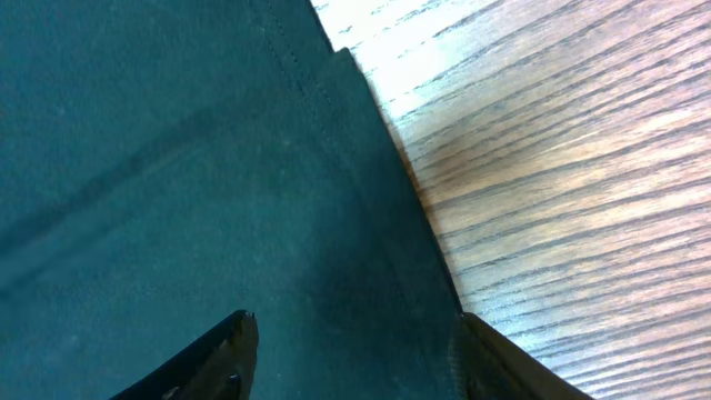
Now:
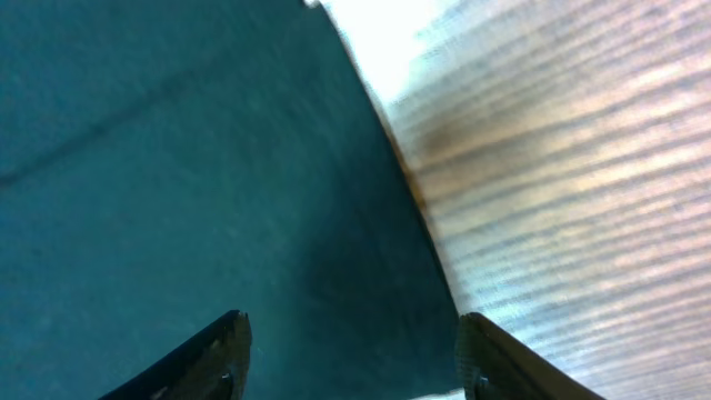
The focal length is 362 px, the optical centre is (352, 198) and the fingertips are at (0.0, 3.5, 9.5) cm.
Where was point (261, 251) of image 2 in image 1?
[283, 278]
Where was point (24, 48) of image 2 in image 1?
[72, 84]
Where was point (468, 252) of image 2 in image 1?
[484, 284]
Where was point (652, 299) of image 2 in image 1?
[668, 336]
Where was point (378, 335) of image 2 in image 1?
[394, 363]
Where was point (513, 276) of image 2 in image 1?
[529, 309]
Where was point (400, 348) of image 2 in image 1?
[416, 377]
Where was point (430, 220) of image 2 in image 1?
[447, 252]
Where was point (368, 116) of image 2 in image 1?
[390, 153]
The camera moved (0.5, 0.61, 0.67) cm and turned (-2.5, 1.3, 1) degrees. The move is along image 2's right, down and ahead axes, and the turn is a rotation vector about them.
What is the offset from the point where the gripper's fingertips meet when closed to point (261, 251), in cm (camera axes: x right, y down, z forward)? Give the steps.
In image 1: (283, 278)
Lens distortion: small
With the camera's turn undone = (283, 278) rotated by (2.5, -1.3, -1) degrees = (276, 263)
Parallax in x = 276 − 261 = 15 px
Pixels from centre = 276 − 352 = -76 px
Depth = (focal length × move right − pixels from centre × move ahead) ÷ parallax = (362 × 0.5 − (-76) × 0.67) ÷ 15 = (181 − (-50.92)) ÷ 15 = 231.92 ÷ 15 = 15.5 cm
Right of the camera = (x − centre x) × depth ÷ focal length = (261 − 352) × 15.5 ÷ 362 = -3.9 cm
Down from the camera = (y − centre y) × depth ÷ focal length = (251 − 198) × 15.5 ÷ 362 = 2.3 cm
Offset = (right, down, depth) − fingertips = (-3.9, 2.3, 15.5) − (0.0, 3.5, 9.5) = (-3.9, -1.2, 6.0) cm
Between the fingers? no
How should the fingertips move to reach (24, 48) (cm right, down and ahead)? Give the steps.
In image 1: (72, 84)
Lens distortion: small
With the camera's turn undone = (72, 84) rotated by (2.5, -1.3, -1) degrees = (52, 69)
Parallax in x = 52 − 24 = 28 px
Pixels from centre = 52 − 352 = -300 px
Depth = (focal length × move right − pixels from centre × move ahead) ÷ parallax = (362 × 0.5 − (-300) × 0.67) ÷ 28 = (181 − (-201)) ÷ 28 = 382 ÷ 28 = 13.6 cm
Right of the camera = (x − centre x) × depth ÷ focal length = (24 − 352) × 13.6 ÷ 362 = -12.3 cm
Down from the camera = (y − centre y) × depth ÷ focal length = (48 − 198) × 13.6 ÷ 362 = -5.6 cm
Offset = (right, down, depth) − fingertips = (-12.3, -5.6, 13.6) − (0.0, 3.5, 9.5) = (-12.3, -9.1, 4.1) cm
Between the fingers? no
